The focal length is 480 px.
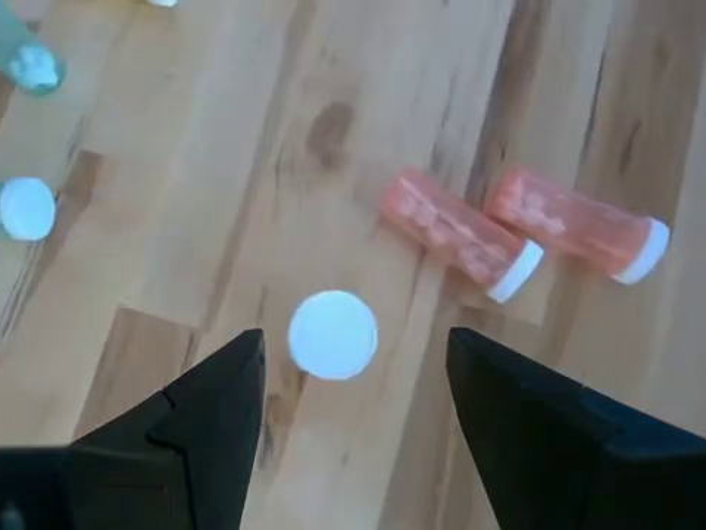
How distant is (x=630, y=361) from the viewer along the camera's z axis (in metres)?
0.202

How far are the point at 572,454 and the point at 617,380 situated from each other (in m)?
0.157

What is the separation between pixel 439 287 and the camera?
0.205 m

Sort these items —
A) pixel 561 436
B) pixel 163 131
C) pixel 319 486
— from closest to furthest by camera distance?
pixel 561 436 < pixel 319 486 < pixel 163 131

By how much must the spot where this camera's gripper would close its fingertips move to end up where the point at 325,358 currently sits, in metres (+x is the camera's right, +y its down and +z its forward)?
(-0.010, 0.009, 0.030)

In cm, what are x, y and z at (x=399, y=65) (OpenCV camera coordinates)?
(2.1, -9.2, 22.2)

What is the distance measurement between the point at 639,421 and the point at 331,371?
0.086 m

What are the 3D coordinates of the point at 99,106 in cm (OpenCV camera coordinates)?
(-12.0, -7.5, 21.6)

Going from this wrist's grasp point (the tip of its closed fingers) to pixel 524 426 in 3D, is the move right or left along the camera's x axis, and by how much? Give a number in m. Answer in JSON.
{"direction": "right", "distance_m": 0.024}

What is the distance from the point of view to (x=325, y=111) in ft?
0.714

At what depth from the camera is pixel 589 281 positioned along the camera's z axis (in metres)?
0.207

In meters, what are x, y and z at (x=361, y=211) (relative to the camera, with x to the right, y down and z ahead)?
(0.003, -0.023, 0.210)

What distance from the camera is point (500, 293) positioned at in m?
0.188

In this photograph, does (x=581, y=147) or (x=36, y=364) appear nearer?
(x=36, y=364)

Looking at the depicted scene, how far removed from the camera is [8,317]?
19.9cm

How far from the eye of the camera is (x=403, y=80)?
0.221 metres

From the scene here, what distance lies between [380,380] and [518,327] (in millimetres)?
61

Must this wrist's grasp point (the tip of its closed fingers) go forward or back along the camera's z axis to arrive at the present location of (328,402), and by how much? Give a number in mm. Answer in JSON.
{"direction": "forward", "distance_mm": 87}

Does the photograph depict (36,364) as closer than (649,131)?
Yes

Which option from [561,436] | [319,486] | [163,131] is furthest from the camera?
[163,131]

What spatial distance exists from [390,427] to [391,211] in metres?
0.090

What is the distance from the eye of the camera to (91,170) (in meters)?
0.211

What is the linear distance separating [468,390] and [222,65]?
0.192 metres

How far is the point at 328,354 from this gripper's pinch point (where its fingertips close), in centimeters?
3.3

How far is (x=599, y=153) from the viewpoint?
0.710 feet

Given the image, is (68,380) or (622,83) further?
(622,83)

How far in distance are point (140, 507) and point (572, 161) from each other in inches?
8.57
